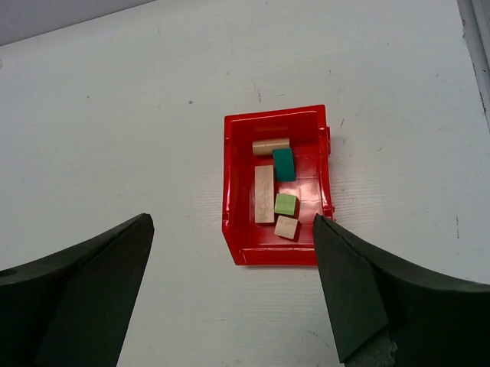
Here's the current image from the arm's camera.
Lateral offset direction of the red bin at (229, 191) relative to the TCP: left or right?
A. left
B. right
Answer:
A.
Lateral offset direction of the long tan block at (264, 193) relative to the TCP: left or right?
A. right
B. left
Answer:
A.
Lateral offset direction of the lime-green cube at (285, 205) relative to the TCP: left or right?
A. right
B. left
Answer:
A.
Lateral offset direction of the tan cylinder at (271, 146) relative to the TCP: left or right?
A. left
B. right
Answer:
B.
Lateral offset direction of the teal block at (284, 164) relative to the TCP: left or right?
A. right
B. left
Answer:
A.
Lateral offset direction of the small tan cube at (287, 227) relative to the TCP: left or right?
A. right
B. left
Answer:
A.
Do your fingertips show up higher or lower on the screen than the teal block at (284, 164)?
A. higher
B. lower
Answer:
B.
